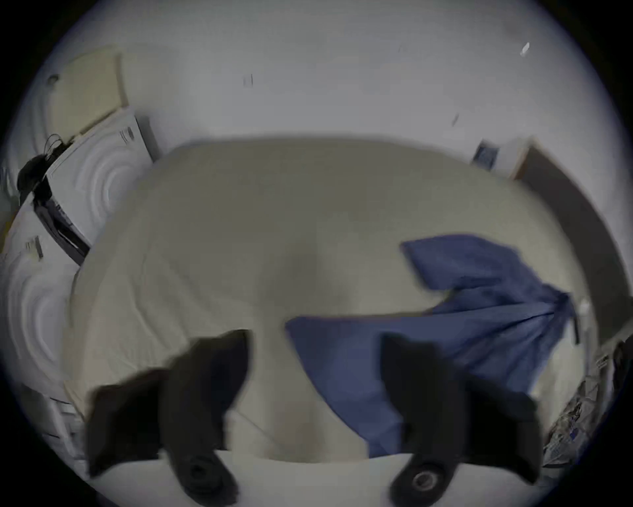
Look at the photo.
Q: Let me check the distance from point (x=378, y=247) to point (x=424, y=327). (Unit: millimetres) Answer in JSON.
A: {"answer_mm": 150}
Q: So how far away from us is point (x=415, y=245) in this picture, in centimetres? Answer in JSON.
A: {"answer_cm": 29.6}
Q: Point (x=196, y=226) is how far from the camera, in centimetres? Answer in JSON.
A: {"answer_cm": 31.0}
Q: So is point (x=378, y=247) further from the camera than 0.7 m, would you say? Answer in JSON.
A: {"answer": false}
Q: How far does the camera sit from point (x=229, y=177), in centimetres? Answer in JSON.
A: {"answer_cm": 41.4}
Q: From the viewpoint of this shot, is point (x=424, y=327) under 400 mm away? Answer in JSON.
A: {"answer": true}
